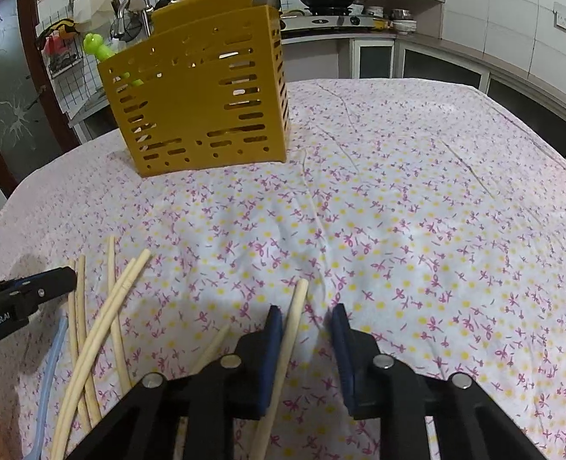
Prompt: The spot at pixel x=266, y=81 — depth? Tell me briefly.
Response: Around 16.9 cm.

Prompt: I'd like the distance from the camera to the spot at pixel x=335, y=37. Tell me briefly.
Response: Approximately 90.1 cm.

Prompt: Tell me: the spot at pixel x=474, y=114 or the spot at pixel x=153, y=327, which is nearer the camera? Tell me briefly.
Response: It's the spot at pixel x=153, y=327.

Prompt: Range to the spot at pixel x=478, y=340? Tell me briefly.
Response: 9.5 cm or so.

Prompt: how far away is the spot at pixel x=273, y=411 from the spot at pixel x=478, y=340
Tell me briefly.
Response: Roughly 10.4 cm in a straight line.

